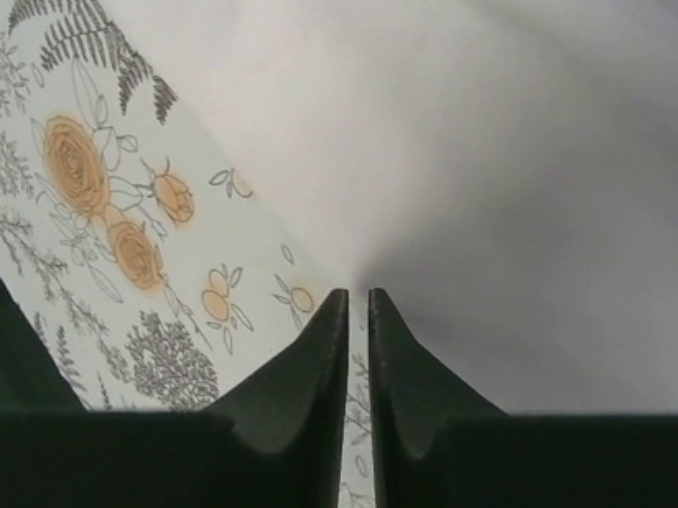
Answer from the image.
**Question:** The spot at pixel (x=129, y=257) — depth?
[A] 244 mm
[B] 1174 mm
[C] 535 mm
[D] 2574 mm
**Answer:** [A]

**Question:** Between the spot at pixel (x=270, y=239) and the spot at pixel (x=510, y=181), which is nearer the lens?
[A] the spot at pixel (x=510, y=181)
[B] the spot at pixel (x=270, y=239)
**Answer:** [A]

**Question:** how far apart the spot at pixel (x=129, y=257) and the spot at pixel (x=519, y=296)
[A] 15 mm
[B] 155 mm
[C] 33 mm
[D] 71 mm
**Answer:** [B]

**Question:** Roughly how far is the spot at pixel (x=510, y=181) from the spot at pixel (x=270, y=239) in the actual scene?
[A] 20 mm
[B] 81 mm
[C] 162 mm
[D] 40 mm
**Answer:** [B]

